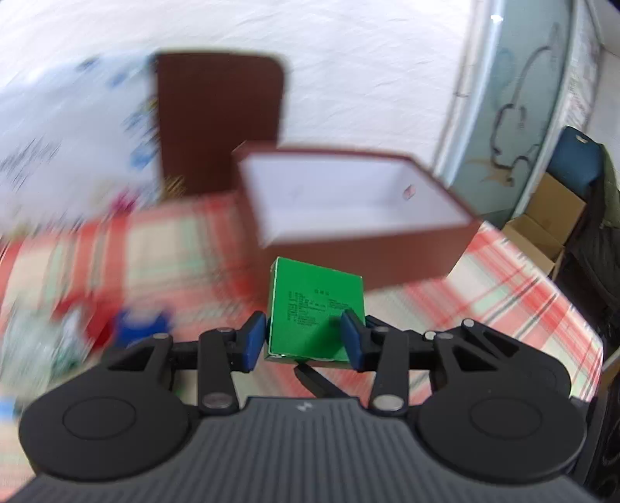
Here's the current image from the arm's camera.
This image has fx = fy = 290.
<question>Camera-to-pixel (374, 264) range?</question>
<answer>Pixel (374, 264) sits about 29.2 centimeters away.</answer>
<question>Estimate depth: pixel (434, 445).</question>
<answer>Around 4.3 centimeters.</answer>
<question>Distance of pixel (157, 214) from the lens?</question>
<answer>Pixel (157, 214) sits about 38.4 centimeters away.</answer>
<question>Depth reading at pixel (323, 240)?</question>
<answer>It's 23.6 centimeters away.</answer>
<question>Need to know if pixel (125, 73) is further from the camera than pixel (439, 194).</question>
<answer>No</answer>
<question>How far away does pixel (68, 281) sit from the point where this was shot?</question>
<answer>I'd estimate 26.2 centimeters.</answer>
